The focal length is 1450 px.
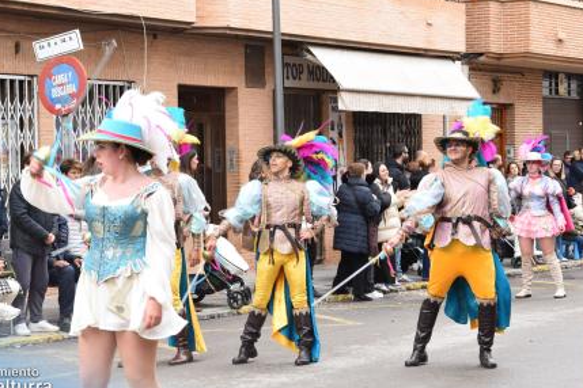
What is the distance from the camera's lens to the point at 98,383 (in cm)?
735

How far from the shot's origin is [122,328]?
733 cm

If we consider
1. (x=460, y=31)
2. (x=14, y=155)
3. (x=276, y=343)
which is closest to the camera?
(x=276, y=343)

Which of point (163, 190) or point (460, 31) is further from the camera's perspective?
point (460, 31)

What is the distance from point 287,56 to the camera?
2286 cm

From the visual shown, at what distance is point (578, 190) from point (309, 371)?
1487 centimetres

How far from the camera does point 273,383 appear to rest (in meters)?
10.9

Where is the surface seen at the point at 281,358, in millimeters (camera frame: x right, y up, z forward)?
(-81, -1411, 12436)

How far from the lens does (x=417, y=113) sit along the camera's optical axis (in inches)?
968

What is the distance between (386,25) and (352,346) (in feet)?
39.2

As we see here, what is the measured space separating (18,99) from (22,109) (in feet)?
0.42

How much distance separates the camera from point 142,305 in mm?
7308

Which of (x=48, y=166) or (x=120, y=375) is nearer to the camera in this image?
(x=48, y=166)

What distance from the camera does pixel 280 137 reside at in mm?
14204

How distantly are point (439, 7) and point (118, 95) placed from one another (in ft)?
26.1

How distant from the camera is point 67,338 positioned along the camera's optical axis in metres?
14.1

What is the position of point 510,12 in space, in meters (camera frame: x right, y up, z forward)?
(4.21, 3.49, 27.92)

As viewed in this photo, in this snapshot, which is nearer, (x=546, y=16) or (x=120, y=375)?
(x=120, y=375)

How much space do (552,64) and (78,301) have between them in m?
23.7

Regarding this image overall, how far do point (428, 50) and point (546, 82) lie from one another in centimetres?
668

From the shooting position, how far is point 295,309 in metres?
12.1

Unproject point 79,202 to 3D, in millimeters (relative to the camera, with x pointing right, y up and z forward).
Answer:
(-1119, -47, 7666)

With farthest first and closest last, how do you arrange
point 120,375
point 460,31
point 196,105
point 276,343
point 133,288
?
point 460,31
point 196,105
point 276,343
point 120,375
point 133,288
